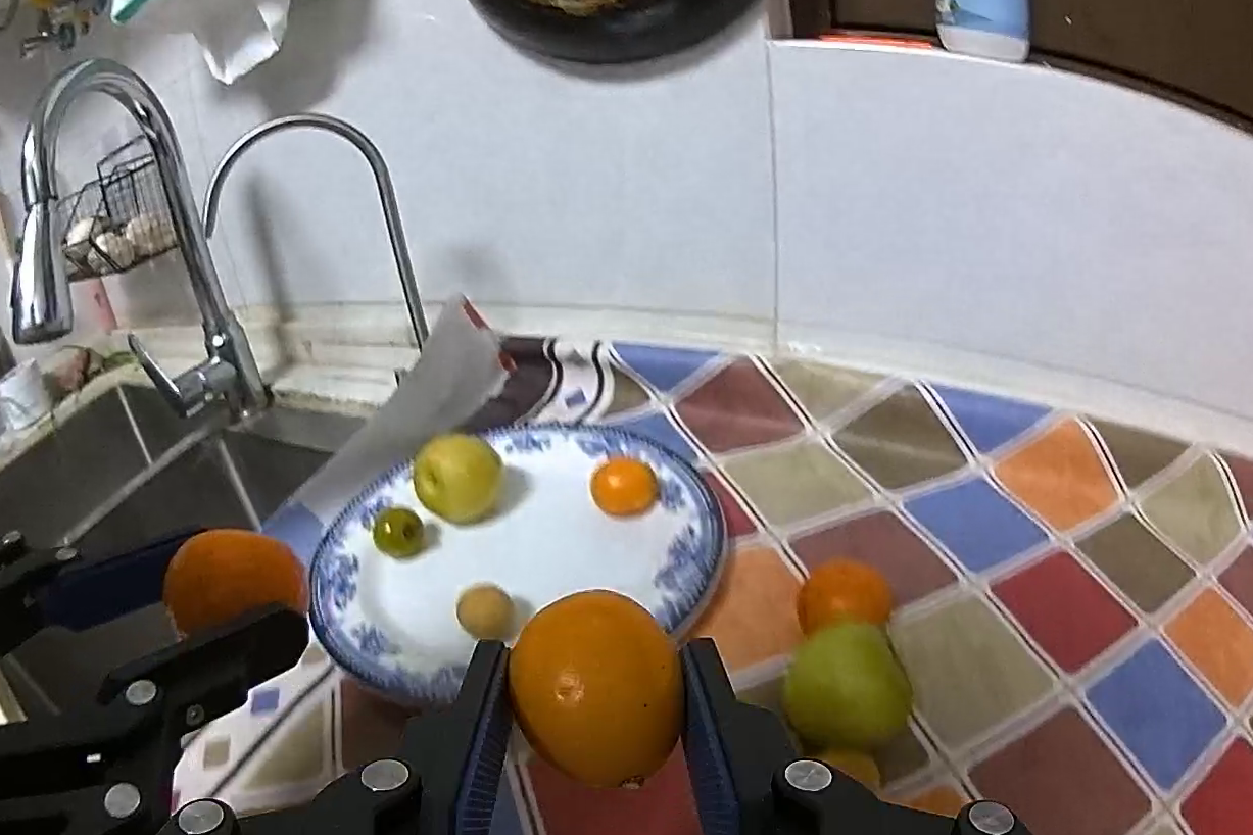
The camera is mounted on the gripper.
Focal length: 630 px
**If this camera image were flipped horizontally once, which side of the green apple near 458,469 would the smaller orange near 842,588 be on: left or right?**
left

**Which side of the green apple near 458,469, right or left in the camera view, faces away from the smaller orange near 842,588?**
left

